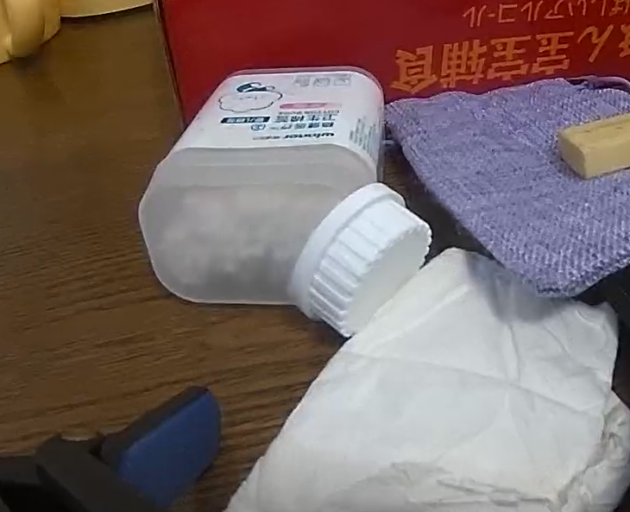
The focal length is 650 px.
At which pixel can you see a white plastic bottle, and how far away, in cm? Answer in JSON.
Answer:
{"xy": [261, 191], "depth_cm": 17.1}

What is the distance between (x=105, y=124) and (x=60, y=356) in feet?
0.492

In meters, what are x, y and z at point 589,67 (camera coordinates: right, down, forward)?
(0.126, -0.089, 0.274)

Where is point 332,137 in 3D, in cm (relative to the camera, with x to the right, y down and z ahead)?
(0.5, -3.3, 17.8)

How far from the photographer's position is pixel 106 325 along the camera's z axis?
196 millimetres

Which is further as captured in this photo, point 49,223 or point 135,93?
point 135,93

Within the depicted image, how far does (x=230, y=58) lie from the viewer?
23.7 cm

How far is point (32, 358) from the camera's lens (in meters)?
0.189

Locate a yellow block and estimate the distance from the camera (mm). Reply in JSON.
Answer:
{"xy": [611, 148], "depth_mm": 192}

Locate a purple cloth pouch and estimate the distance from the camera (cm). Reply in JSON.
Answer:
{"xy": [563, 199], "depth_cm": 18.4}

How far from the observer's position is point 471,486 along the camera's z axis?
12.1 centimetres

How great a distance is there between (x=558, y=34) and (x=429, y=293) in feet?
0.528

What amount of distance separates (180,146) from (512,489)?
13.0 centimetres

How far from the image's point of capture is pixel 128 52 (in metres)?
0.377

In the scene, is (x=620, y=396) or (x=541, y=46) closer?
(x=620, y=396)

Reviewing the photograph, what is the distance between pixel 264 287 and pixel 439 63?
13.1 cm

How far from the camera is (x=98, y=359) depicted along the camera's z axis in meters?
0.186

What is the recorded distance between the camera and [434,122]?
0.243 metres

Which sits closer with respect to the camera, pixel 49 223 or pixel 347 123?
pixel 347 123

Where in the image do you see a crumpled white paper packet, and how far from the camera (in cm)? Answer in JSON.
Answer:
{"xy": [451, 424], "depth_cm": 13.4}

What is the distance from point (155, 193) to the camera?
0.175 meters
